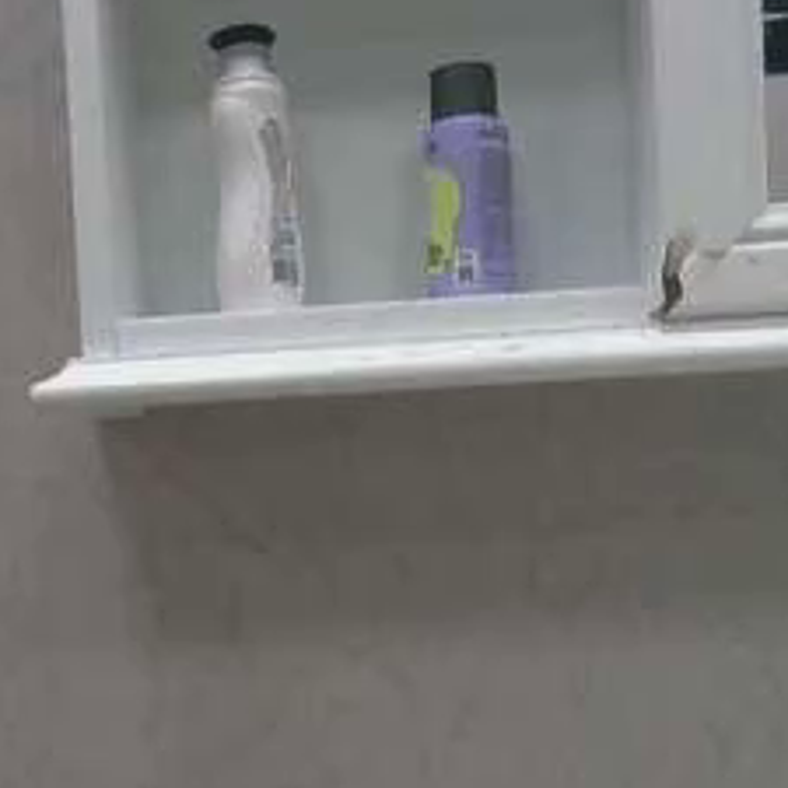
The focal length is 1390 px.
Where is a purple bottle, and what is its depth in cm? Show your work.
Location: (467, 180)
Edge pixels: (426, 179), (513, 177)
Apparent size = √((513 − 426)² + (179 − 177)²) = 87 px
Real size ≈ 3.4 cm
Depth = focal length × real size ÷ apparent size = 1390 × 3.4 ÷ 87 = 54.3 cm
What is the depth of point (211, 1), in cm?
59.5
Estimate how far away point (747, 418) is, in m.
0.586
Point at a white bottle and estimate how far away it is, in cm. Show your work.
Location: (250, 173)
Edge pixels: (250, 22), (261, 309)
Apparent size = √((261 − 250)² + (309 − 22)²) = 287 px
Real size ≈ 11.6 cm
Depth = focal length × real size ÷ apparent size = 1390 × 11.6 ÷ 287 = 56.2 cm
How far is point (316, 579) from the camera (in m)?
0.615
